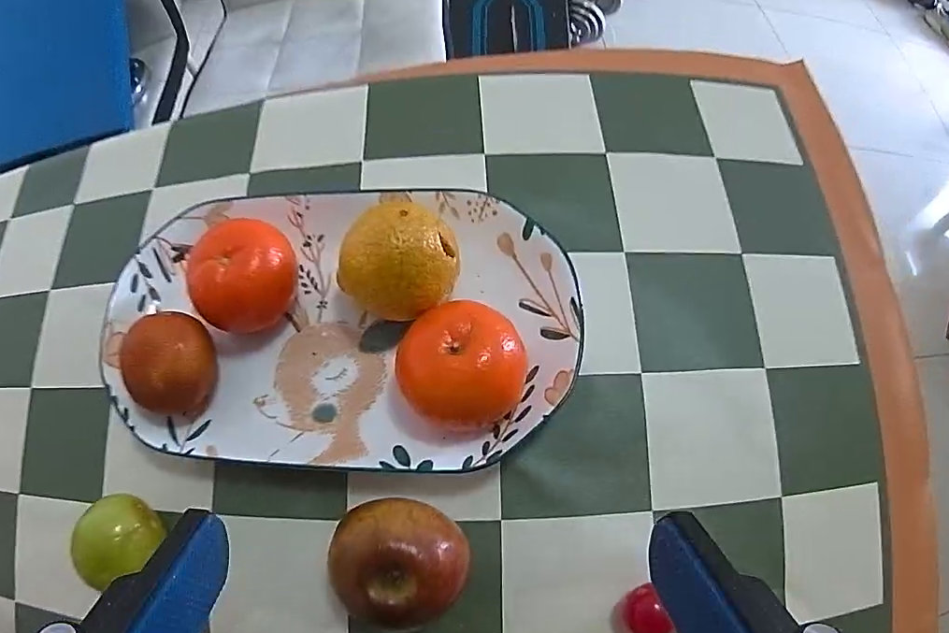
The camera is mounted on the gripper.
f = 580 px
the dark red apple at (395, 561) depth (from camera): 23.3 cm.
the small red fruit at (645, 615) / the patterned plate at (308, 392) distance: 21.2 cm.
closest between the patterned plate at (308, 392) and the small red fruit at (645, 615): The small red fruit.
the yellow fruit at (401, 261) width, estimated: 5.9 cm.
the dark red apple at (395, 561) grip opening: 6.1 cm.
